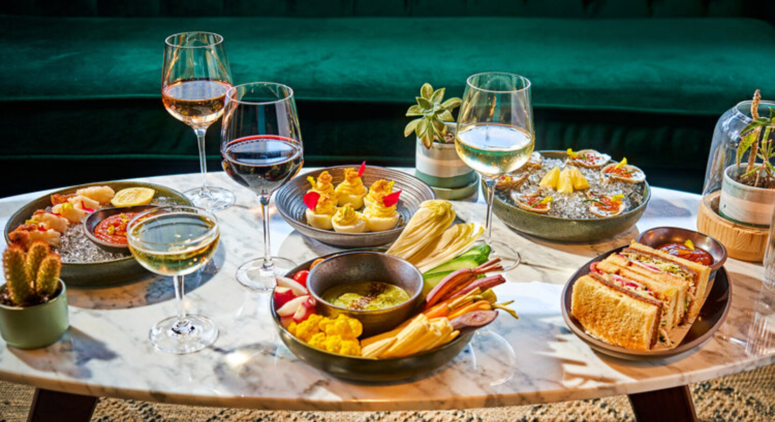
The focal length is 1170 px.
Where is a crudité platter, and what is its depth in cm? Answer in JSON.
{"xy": [398, 316], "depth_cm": 114.3}
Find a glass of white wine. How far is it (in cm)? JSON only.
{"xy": [495, 137], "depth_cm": 128.5}
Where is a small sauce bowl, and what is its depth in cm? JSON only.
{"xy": [367, 274], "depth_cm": 121.8}
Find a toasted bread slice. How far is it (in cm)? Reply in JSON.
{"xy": [655, 285], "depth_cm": 119.7}
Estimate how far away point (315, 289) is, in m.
1.18
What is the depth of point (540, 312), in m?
1.26
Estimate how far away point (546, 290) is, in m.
1.30
